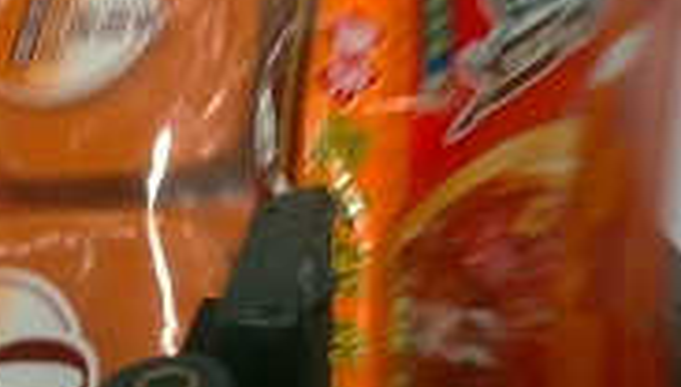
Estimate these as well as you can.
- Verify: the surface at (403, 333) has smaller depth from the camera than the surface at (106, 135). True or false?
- True.
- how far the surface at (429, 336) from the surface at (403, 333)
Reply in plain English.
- The direct distance between the surface at (429, 336) and the surface at (403, 333) works out to 1.0 cm.
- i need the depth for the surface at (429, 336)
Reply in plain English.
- Looking through the camera, the surface at (429, 336) is about 11.3 cm away.
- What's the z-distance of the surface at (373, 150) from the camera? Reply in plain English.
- The surface at (373, 150) sits 14.1 cm from the camera.
